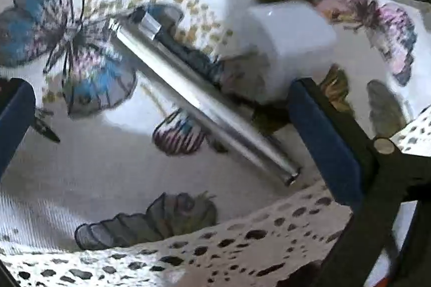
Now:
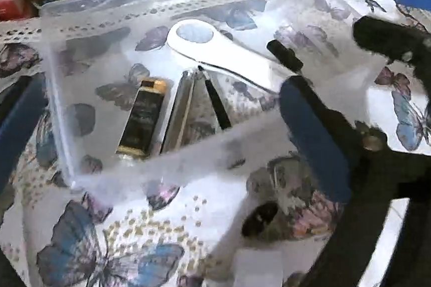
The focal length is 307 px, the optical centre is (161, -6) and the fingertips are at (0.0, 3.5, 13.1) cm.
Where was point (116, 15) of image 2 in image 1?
out of view
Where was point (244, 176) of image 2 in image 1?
out of view
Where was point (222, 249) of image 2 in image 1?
[232, 19]
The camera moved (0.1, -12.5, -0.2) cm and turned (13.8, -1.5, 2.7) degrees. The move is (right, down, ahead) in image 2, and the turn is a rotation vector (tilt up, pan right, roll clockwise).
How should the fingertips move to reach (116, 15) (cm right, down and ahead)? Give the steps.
In image 1: out of view, so can't triangulate
Estimated depth ≈ 30.7 cm
Right of the camera = (x - centre x) * depth / focal length = (116 - 161) * 30.7 / 307 = -4.5 cm
Down from the camera = (y - centre y) * depth / focal length = (15 - (-6)) * 30.7 / 307 = 2.1 cm
From the fingertips = (right, down, depth) - fingertips = (-4.5, 2.1, 30.7) - (0.0, 3.5, 13.1) = (-4.5, -1.4, 17.6) cm
Is that point where the fingertips would close? no
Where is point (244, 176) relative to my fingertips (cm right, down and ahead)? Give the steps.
In image 1: out of view, so can't triangulate
Estimated depth ≈ 19.3 cm
Right of the camera ≈ 6.2 cm
Down from the camera ≈ 13.6 cm
From the fingertips = (right, down, depth) - fingertips = (6.2, 13.6, 19.3) - (0.0, 3.5, 13.1) = (6.2, 10.1, 6.2) cm
Is that point where the fingertips would close? no
